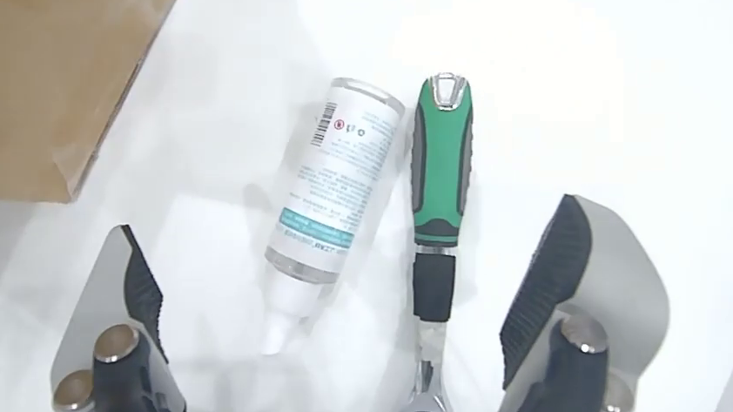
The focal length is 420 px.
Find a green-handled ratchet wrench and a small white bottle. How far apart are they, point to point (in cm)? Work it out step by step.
Green-handled ratchet wrench: pixel (440, 146), depth ≈ 19.9 cm
Small white bottle: pixel (347, 150), depth ≈ 19.5 cm
Difference across the image ≈ 4.4 cm
Depth difference = 19.9 - 19.5 = 0.4 cm
Distance = √(difference across the image² + depth difference²) = √(4.4² + 0.4²) = 4.4 cm
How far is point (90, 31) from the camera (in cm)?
20.1
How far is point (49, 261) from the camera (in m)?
0.24
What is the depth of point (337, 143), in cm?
19.4
